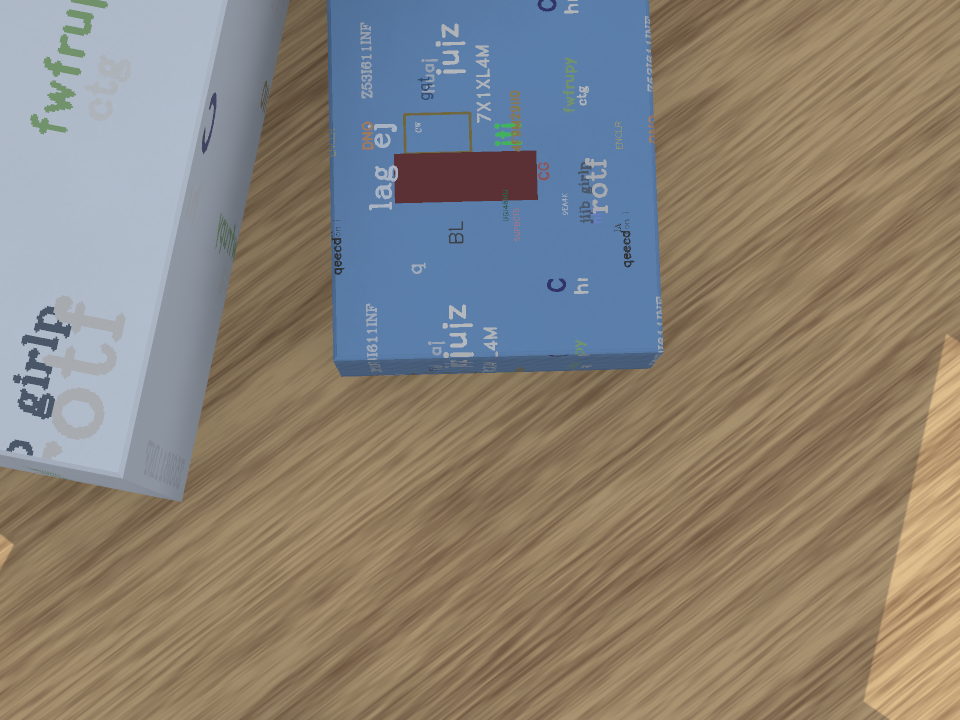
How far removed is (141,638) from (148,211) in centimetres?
10.4

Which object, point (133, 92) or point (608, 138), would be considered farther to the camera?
point (608, 138)

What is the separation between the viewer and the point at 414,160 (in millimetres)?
380

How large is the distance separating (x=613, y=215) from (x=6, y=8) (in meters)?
0.123

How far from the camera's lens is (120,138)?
1.098 ft

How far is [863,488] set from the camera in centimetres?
40.0

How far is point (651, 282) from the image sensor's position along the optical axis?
377 mm

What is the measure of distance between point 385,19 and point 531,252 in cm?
5.6

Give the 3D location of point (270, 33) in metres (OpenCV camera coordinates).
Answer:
(-0.043, -0.068, 0.394)

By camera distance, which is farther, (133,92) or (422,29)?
(422,29)

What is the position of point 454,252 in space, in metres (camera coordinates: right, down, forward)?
(-0.005, -0.021, 0.378)

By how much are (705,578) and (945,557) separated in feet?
0.166

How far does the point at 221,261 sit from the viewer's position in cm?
38.8

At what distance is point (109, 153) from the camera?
0.334 metres

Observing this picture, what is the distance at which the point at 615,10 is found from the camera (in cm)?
38.5

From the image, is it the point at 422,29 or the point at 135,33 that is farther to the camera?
the point at 422,29

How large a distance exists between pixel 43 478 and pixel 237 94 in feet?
0.306

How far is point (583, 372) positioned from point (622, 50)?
0.224ft

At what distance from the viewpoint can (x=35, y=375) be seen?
329 mm

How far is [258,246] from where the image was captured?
0.405m

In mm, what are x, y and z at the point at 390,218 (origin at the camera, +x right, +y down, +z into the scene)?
(-18, -28, 379)
